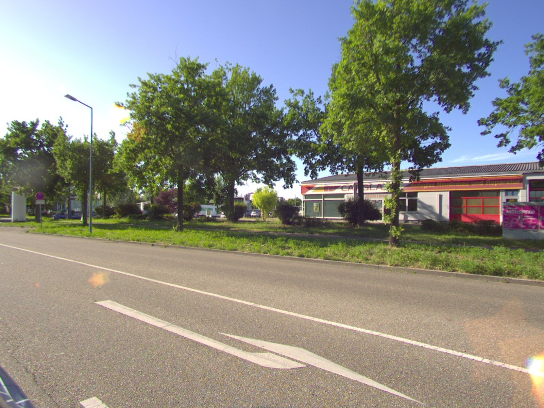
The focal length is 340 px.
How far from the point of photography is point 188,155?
628 inches

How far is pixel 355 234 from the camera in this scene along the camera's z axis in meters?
19.3

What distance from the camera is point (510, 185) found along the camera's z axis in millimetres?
26096

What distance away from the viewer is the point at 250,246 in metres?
14.0

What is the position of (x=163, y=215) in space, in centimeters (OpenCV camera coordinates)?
(-1221, 124, 3767)

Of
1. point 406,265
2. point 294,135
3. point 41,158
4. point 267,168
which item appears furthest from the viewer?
point 41,158

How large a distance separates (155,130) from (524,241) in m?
17.5

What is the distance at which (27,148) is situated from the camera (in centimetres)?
3230

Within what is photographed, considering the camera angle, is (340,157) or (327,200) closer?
(340,157)

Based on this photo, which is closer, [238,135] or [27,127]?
[238,135]

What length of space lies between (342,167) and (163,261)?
14.5m

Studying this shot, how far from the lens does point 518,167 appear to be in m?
28.3

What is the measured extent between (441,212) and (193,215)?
910 inches

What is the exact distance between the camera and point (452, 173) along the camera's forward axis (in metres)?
28.6

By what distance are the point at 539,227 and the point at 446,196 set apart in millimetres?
14276

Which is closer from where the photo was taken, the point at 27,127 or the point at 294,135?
the point at 294,135

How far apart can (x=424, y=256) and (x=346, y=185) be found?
81.6 feet

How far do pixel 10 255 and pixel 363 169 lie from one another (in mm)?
18920

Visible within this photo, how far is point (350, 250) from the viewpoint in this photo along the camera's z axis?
11983 mm

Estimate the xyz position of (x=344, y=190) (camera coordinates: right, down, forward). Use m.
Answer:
(7.26, -1.30, 34.33)

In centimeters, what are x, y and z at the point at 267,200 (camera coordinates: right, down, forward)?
(-59, -46, 3998)

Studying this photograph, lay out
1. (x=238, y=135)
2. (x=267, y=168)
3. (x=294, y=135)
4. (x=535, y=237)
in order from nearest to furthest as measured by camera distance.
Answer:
(x=535, y=237), (x=238, y=135), (x=267, y=168), (x=294, y=135)

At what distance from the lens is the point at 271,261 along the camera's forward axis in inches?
452
